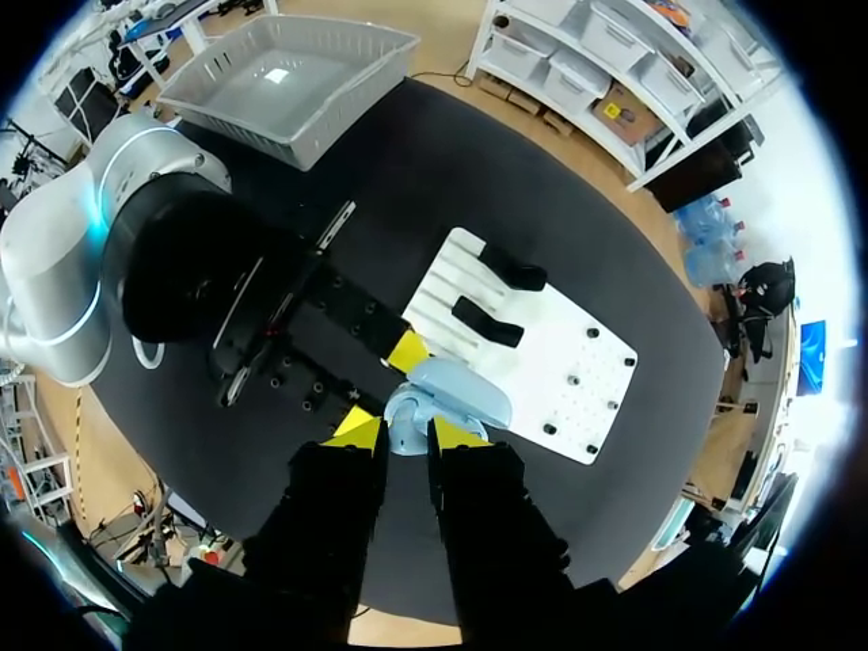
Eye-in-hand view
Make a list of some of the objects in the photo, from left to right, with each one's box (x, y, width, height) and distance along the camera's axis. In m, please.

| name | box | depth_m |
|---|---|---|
| white plastic board | [403, 228, 236, 236] | 0.284 |
| white storage shelf | [479, 56, 165, 120] | 1.080 |
| cardboard box | [479, 73, 34, 27] | 1.172 |
| cardboard box | [507, 90, 35, 25] | 1.171 |
| cardboard box | [542, 110, 32, 27] | 1.173 |

